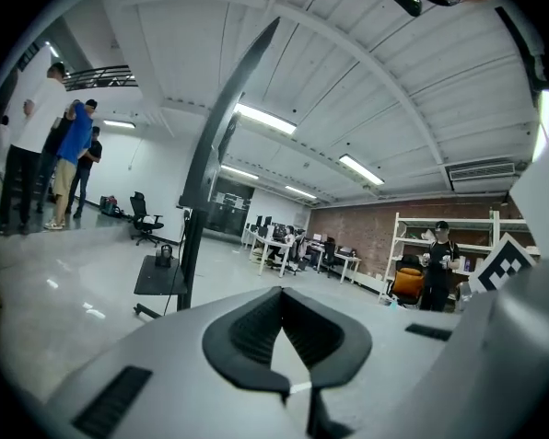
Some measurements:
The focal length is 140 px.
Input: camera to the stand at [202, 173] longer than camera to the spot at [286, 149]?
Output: No.
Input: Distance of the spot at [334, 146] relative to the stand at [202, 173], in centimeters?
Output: I get 299.2 centimeters.
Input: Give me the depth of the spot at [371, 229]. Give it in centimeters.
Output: That's 361.7 centimeters.
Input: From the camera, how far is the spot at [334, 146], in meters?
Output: 2.478 meters from the camera.
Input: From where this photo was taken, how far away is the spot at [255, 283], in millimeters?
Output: 2355 millimeters or so.
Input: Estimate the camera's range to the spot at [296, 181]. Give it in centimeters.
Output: I'd say 490.2 centimeters.
